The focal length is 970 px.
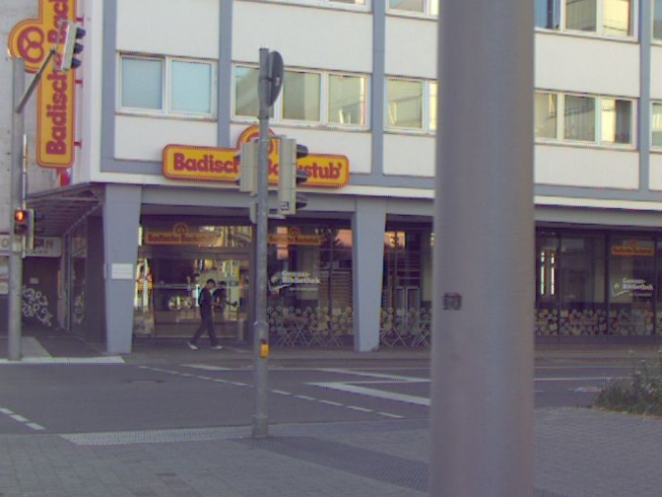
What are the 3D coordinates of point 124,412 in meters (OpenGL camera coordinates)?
(-2.87, -2.17, -13.23)

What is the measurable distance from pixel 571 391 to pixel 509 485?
1166 cm

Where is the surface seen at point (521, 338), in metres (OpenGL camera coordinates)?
(0.84, -0.39, -4.32)

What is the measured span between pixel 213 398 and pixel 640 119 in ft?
55.2

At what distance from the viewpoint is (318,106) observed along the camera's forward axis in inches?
935

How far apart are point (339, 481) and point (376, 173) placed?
618 inches

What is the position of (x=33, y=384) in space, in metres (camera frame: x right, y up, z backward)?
(-5.04, -2.21, -16.12)

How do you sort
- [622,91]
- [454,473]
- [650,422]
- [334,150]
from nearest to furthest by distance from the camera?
[454,473] < [650,422] < [334,150] < [622,91]

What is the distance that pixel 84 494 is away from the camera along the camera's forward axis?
26.7 ft

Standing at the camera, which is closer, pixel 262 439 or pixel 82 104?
pixel 262 439

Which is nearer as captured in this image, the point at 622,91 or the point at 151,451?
the point at 151,451

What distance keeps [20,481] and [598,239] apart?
26963 mm

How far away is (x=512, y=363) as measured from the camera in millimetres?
4251

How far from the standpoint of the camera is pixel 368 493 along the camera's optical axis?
329 inches

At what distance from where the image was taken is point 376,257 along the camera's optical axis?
24.4m

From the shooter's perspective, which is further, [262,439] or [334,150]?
[334,150]

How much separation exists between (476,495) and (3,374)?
15303mm

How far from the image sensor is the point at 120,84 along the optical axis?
22283 mm

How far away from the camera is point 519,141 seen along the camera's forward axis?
14.0 ft

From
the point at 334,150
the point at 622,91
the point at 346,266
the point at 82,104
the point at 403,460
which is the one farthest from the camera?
the point at 346,266

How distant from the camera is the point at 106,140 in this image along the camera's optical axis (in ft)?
71.7

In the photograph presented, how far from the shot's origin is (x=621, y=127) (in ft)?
88.9

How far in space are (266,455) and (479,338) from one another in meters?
6.33
